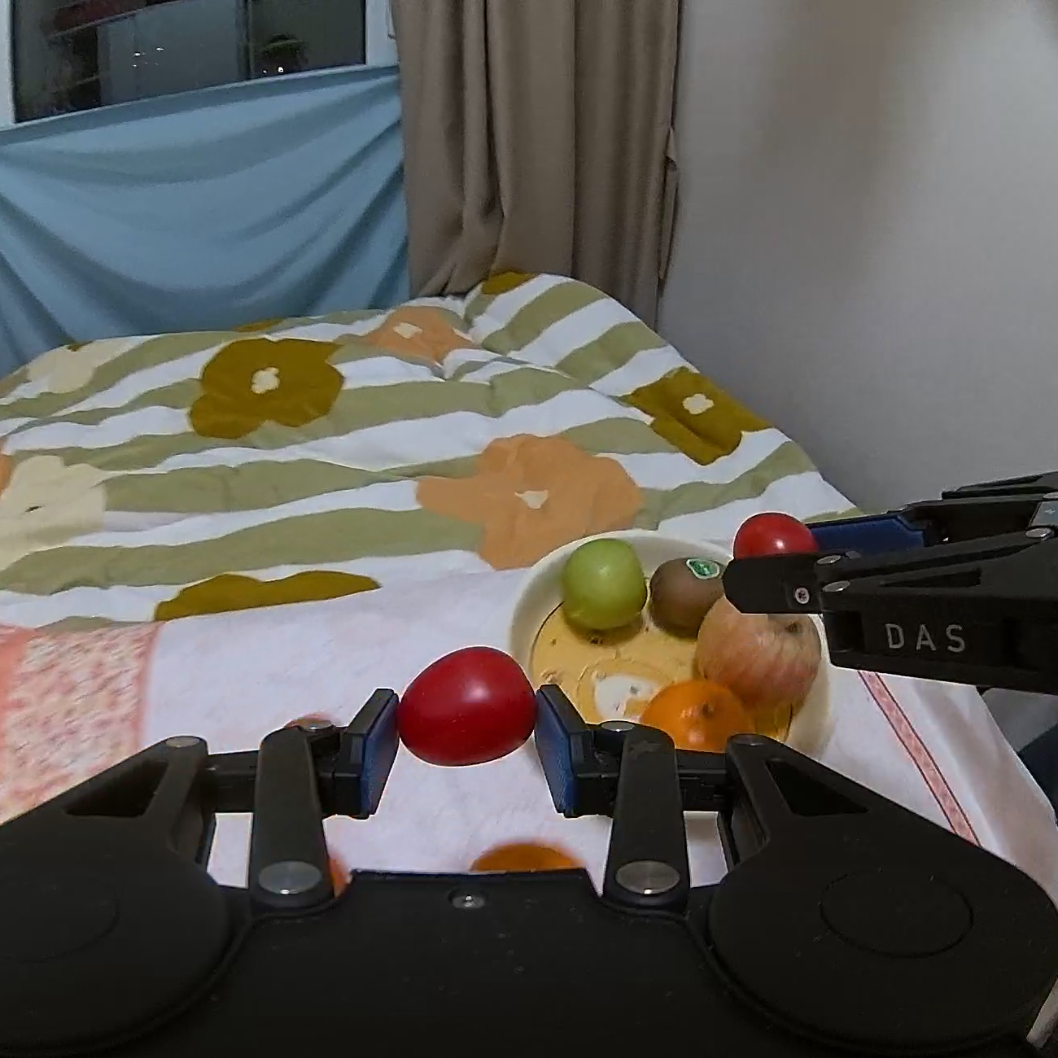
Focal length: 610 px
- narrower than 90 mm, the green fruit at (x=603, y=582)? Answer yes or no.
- yes
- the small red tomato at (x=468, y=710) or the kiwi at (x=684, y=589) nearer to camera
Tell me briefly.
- Should be the small red tomato.
